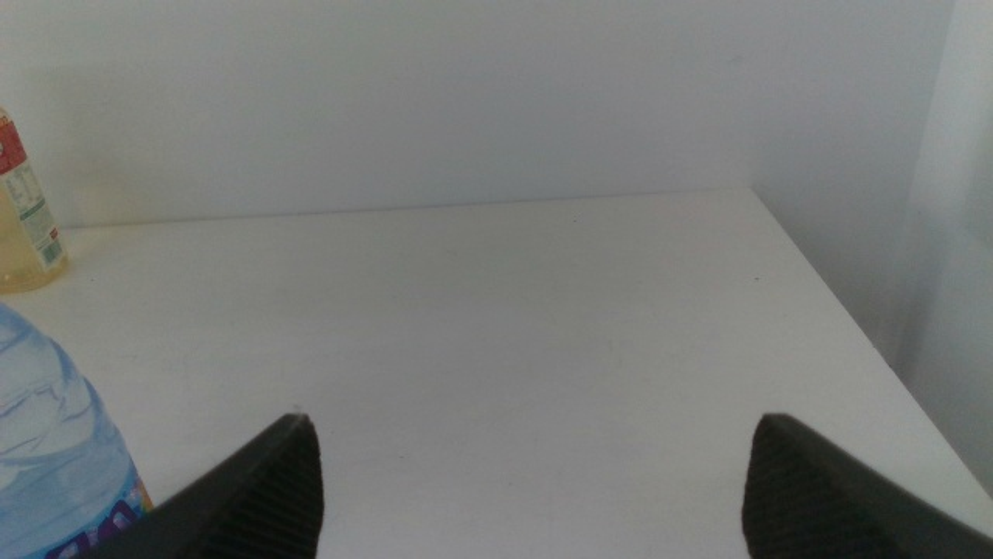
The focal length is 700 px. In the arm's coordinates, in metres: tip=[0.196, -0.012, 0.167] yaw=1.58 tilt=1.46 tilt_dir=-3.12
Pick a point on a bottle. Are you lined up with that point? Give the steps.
Bottle: at (73, 497)
Where the gripper would land if lowered straight down: below the picture
Error right in the picture ≈ -0.153 m
Error up in the picture ≈ 0.085 m
Picture right, in the arm's axes = (cos(yaw), sin(yaw)) = (cos(1.58), sin(1.58)) = (-0.009, 1.000)
Picture up, in the arm's axes = (-sin(yaw), cos(yaw)) = (-1.000, -0.009)
Move = error right · picture right + error up · picture up = -0.153 · (-0.009, 1.000) + 0.085 · (-1.000, -0.009) = (-0.084, -0.154) m
New position = tip + move = (0.196, -0.012) + (-0.084, -0.154) = (0.112, -0.166) m
Distance to move = √((-0.084)² + (-0.154)²) = 0.175 m
Lined up (within 0.02 m)? 0.175 ≥ 0.02, so no
